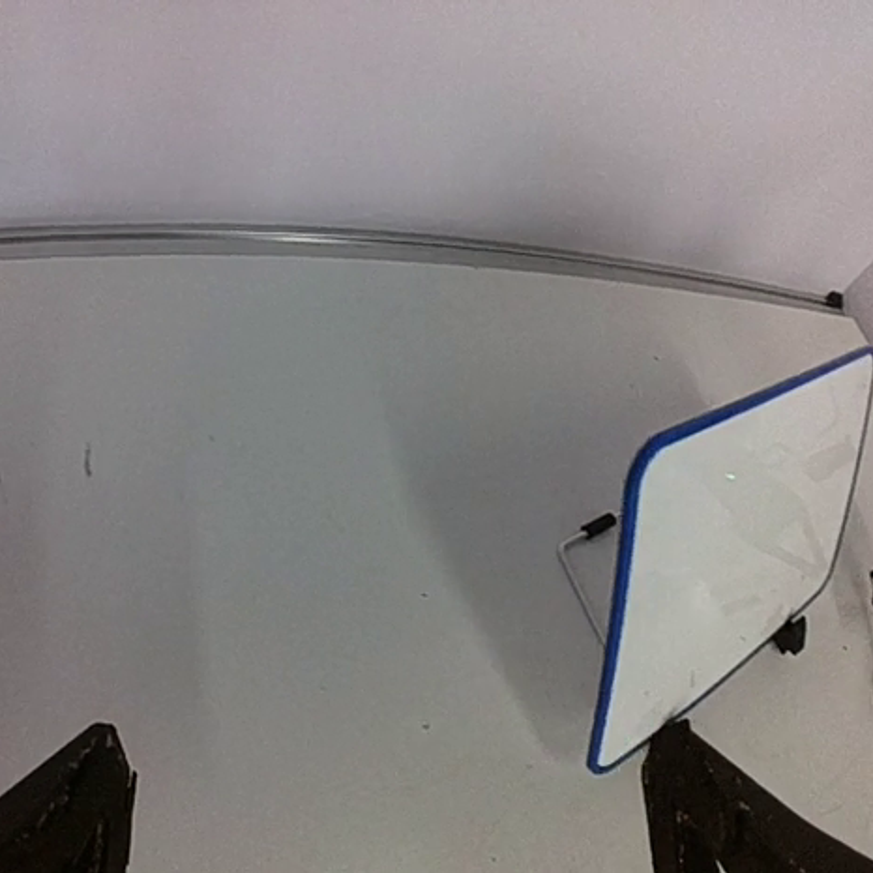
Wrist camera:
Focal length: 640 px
What distance is the whiteboard @ (737, 497) from the robot's fingertips?
Options: 123 centimeters | 59 centimeters | 260 centimeters | 28 centimeters
28 centimeters

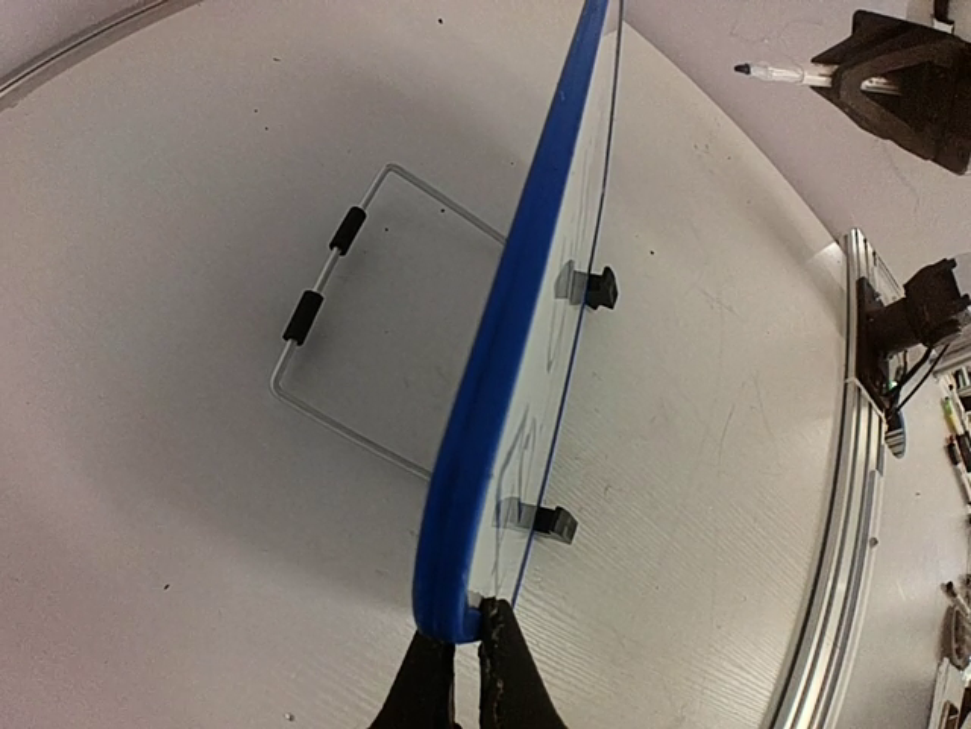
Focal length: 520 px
What distance is the marker @ (813, 75) from the robot's fingertips?
Options: 11 centimeters | 23 centimeters | 2 centimeters | 5 centimeters
23 centimeters

